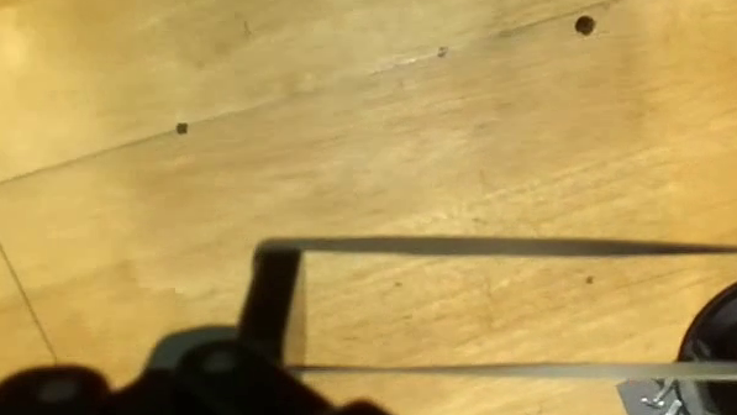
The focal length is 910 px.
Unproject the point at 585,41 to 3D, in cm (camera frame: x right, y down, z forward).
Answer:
(10.5, -8.0, 43.2)

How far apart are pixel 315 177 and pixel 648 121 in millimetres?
169

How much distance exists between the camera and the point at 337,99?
1.424 feet

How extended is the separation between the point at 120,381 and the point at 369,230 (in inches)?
6.04

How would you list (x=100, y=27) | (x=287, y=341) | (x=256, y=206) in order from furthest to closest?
1. (x=256, y=206)
2. (x=100, y=27)
3. (x=287, y=341)

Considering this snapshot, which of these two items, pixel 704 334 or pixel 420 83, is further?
pixel 704 334

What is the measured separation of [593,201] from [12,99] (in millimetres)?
288

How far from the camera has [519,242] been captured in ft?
1.523

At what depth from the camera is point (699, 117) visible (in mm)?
451

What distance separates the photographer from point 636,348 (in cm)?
49.7

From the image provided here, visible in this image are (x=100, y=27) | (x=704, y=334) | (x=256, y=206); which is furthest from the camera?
(x=704, y=334)

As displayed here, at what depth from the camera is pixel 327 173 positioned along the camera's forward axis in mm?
447

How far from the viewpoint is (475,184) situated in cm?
45.5

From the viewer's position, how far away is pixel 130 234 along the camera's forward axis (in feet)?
1.483

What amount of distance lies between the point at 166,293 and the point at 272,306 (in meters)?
0.345

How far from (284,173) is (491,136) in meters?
0.104

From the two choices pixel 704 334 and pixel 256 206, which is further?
pixel 704 334

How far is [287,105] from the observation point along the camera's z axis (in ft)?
1.422

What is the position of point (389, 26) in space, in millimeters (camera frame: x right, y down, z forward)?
(10, -86, 423)

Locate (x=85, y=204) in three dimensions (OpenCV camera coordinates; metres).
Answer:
(-0.138, -0.002, 0.444)

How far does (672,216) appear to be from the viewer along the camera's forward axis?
47.0 centimetres

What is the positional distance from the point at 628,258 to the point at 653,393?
8.4 centimetres
